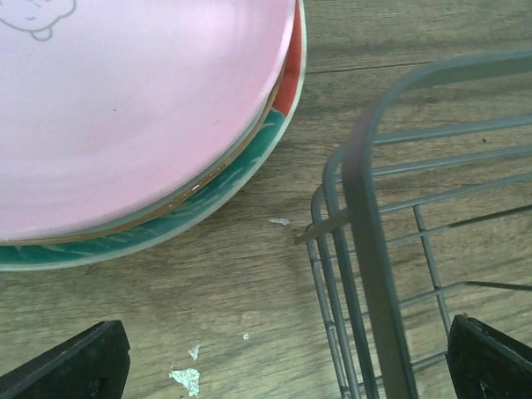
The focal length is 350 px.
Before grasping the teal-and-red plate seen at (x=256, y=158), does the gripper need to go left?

Yes.

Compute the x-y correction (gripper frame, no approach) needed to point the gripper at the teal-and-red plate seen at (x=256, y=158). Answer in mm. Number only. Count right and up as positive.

-13, 31

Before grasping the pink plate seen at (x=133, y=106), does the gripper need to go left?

Yes.

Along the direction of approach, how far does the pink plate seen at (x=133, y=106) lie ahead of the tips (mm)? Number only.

72

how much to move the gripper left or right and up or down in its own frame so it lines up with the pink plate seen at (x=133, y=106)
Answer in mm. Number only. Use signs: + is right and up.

-62, 53

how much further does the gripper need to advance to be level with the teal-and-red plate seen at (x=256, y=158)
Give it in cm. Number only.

7.3

